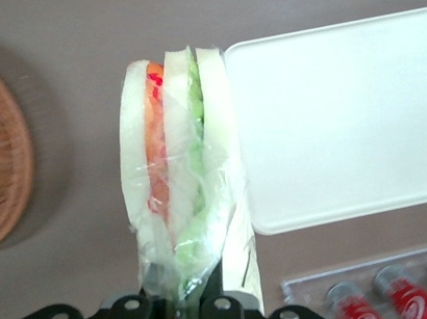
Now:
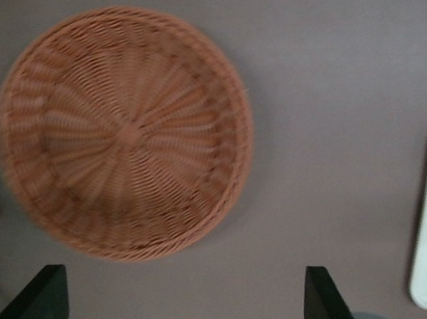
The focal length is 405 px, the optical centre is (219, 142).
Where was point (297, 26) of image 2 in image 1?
[50, 2]
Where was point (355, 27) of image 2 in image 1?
out of view
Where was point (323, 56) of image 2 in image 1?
[85, 23]
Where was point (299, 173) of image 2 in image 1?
[104, 140]
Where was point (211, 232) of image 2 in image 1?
[43, 218]
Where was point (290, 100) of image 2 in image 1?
[69, 74]
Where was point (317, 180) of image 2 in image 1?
hidden
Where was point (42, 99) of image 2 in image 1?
out of view
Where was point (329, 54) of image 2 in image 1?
[91, 19]
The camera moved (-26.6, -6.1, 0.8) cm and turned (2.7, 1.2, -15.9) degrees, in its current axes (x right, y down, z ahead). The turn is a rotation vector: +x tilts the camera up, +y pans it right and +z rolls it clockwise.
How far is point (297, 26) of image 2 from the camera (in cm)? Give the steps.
In image 1: (50, 2)
Lens distortion: small
With the camera's turn undone = (50, 2) rotated by (-2.7, -1.2, 15.9) degrees = (85, -20)
Parallax in x = 85 - 297 = -212 px
Pixels from centre = 85 - 219 = -134 px
Depth = (focal length × move right - pixels from centre × move ahead) / parallax = (405 × (-26.6) - (-134) × 0.8) / (-212) = (-10773 - (-107.2)) / (-212) = -10665.8 / (-212) = 50.3 cm
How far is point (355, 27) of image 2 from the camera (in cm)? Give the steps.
In image 1: out of view, so can't triangulate
Estimated depth ≈ 50.4 cm
